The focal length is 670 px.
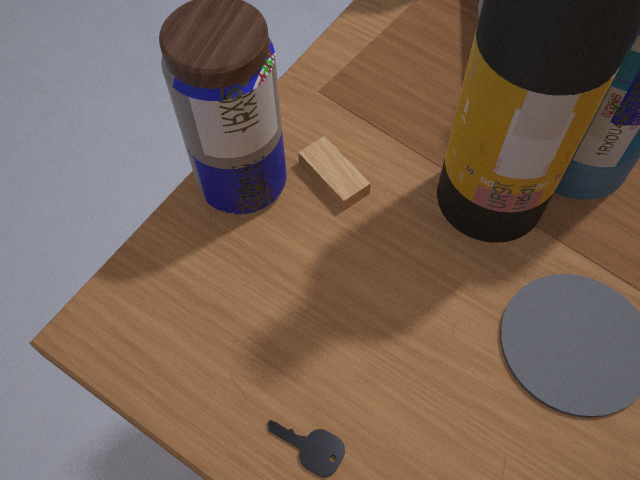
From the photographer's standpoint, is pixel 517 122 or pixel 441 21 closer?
pixel 517 122

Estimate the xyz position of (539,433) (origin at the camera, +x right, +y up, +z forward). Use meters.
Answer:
(0.131, -0.116, 0.403)

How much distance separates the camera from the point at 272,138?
424 mm

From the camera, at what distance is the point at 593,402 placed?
0.41m

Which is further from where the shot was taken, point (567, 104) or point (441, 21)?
point (441, 21)

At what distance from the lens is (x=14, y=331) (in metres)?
1.40

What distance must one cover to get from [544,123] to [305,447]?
0.745ft

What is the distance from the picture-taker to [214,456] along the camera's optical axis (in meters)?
0.40

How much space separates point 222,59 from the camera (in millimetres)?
359

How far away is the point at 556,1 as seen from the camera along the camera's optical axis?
297mm

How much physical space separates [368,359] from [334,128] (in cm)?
18.6

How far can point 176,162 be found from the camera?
5.256 ft

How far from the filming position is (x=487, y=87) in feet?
1.17

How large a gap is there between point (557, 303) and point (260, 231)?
0.20m

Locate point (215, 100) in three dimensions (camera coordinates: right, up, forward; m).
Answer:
(-0.057, 0.077, 0.371)

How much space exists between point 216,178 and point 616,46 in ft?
0.81

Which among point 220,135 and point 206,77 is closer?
point 206,77
